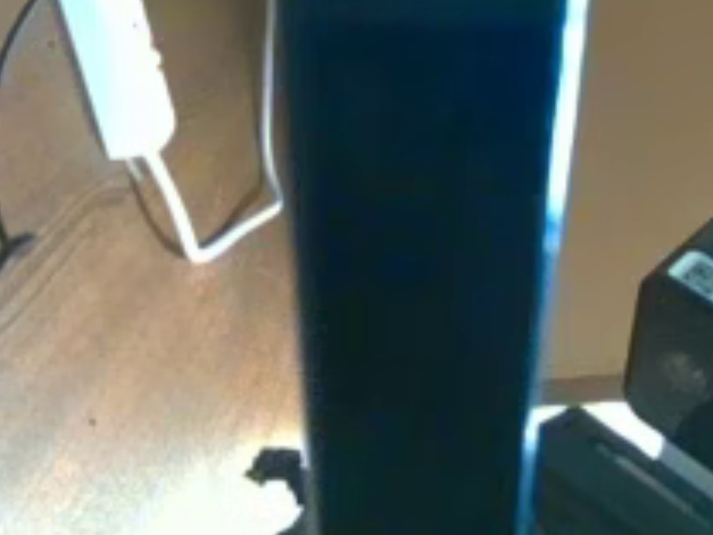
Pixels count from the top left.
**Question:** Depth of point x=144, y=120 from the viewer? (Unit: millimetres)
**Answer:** 640 mm

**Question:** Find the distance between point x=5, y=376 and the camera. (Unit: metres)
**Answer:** 0.515 m

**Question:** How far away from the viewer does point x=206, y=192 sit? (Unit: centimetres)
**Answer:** 78.5 cm

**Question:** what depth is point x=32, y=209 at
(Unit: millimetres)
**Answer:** 557 mm

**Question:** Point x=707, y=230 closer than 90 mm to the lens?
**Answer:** No

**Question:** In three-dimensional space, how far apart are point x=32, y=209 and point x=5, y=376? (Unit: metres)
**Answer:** 0.088 m

